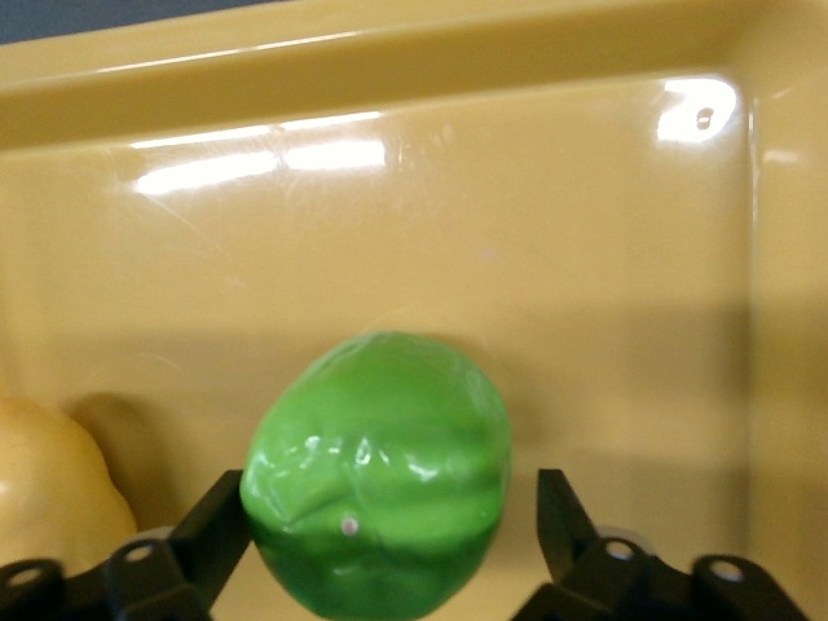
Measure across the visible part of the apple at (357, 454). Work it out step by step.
Real span ≈ 6.8 cm
Edge pixels: (289, 386), (475, 572)
Apparent span = √((475 - 289)² + (572 - 386)²) = 263 px
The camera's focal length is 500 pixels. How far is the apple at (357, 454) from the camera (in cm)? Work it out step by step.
Distance from the camera = focal length × real span / apparent span = 500 × 6.8 / 263 = 12.9 cm
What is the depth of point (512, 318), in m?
0.17
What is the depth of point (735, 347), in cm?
16.3
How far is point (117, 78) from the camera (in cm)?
15.4
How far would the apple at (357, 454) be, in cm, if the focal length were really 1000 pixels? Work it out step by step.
Distance from the camera = focal length × real span / apparent span = 1000 × 6.8 / 263 = 25.9 cm
